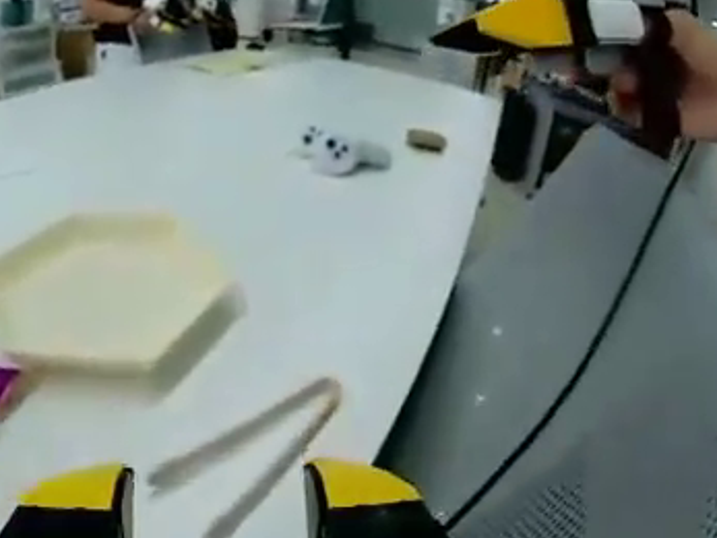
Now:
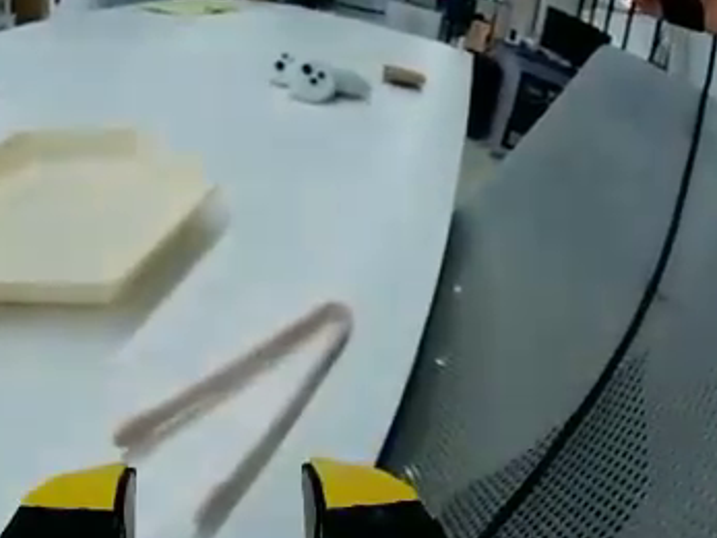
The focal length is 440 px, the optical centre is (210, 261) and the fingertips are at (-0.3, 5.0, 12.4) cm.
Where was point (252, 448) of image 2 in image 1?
[252, 485]
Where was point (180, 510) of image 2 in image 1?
[191, 536]
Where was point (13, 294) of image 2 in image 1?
[67, 363]
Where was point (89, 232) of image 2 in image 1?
[130, 311]
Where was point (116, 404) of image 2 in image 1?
[149, 454]
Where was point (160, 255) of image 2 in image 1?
[188, 335]
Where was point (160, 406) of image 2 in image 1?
[184, 455]
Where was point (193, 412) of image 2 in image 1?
[208, 461]
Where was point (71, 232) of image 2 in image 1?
[116, 311]
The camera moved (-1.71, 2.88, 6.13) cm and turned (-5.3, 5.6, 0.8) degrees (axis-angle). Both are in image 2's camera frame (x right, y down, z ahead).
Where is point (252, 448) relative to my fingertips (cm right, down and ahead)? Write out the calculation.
Match in image 1: (252, 485)
Lens distortion: large, but it has little effect on this depth
Without the rotation = (252, 485) rotated by (5.3, -5.6, -0.8) degrees = (211, 435)
Shift in x = 211 − 252 = -41 px
Pixels from centre = 211 − 210 = 1 px
Depth = (focal length × move right − pixels from centre × move ahead) / shift = (440 × (-1.71) − 1 × 6.13) / (-41) = (-752.4 − 6.13) / (-41) = -758.53 / (-41) = 18.5 cm
Right of the camera ≈ 1.9 cm
Down from the camera ≈ 8.4 cm
Offset = (right, down, depth) − fingertips = (1.9, 8.4, 18.5) − (-0.3, 5.0, 12.4) = (2.2, 3.4, 6.1) cm
If I closed now, would that point be between the fingertips? no
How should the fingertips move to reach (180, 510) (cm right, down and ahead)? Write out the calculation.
Match in image 1: (191, 536)
Lens distortion: too large to triangulate
Estimated depth ≈ 15.6 cm
Right of the camera ≈ -1.2 cm
Down from the camera ≈ 10.0 cm
Offset = (right, down, depth) − fingertips = (-1.2, 10.0, 15.6) − (-0.3, 5.0, 12.4) = (-0.9, 5.0, 3.2) cm
If I closed now, would that point be between the fingertips? no
